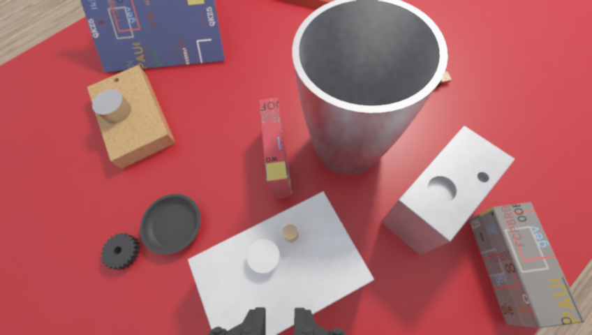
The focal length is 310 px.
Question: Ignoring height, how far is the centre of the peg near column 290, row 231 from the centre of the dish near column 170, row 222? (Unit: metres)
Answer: approx. 0.118 m

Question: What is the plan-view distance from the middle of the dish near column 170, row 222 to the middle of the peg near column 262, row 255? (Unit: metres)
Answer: approx. 0.102 m

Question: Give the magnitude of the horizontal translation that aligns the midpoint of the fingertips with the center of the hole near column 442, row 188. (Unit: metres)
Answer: approx. 0.145 m

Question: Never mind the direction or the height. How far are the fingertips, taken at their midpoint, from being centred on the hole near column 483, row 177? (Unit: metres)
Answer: approx. 0.175 m

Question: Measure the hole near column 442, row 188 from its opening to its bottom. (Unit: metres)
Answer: approx. 0.006 m

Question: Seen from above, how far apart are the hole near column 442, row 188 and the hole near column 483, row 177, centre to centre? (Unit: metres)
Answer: approx. 0.032 m

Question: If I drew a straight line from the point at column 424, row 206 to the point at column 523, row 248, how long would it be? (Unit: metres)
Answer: approx. 0.085 m

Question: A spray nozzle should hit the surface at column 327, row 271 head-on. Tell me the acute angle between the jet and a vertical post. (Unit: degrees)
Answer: approx. 0 degrees

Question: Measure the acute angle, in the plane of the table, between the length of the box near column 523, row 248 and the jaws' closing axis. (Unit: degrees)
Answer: approx. 82 degrees

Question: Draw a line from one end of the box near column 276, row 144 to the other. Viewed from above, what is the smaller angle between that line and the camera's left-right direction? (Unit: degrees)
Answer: approx. 83 degrees

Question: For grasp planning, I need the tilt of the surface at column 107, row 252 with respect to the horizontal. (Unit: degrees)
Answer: approx. 0 degrees

